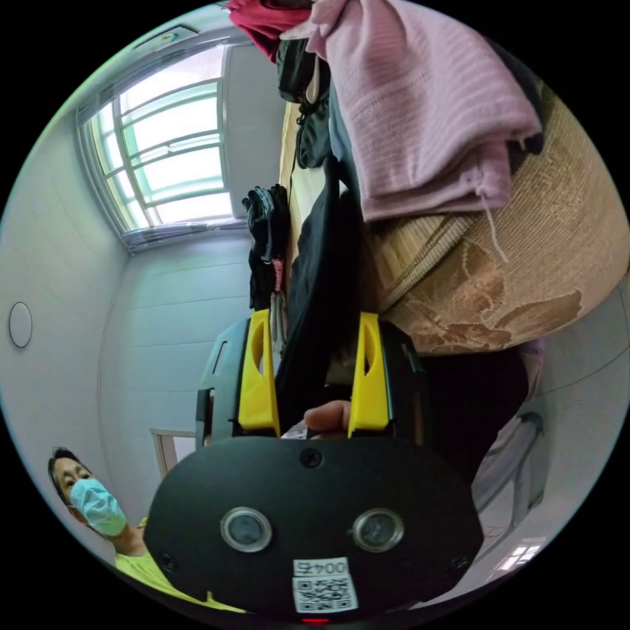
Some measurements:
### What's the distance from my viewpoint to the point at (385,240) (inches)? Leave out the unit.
6.2

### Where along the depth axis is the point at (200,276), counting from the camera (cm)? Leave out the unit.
240.3

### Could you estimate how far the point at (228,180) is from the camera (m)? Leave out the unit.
1.934

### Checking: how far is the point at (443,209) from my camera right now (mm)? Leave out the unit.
81

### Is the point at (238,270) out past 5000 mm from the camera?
No

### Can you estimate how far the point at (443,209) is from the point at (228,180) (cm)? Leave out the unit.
292.0

